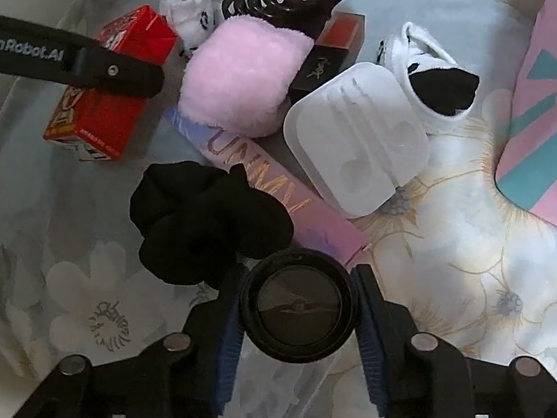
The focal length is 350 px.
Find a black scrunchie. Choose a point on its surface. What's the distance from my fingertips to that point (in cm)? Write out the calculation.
Where the fingertips would meet: at (299, 277), depth ≈ 12.9 cm
Black scrunchie: at (196, 215), depth ≈ 13.8 cm
Forward = object depth − fingertip depth = 13.8 − 12.9 = 0.9 cm
Right of the fingertips ≈ -4.1 cm
Down from the fingertips ≈ -2.2 cm
Straight-line distance = √(forward² + right² + down²) = √(0.9² + (-4.1)² + (-2.2)²) = 4.7 cm
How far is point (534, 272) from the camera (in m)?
0.147
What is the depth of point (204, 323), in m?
0.087
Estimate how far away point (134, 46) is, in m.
0.167
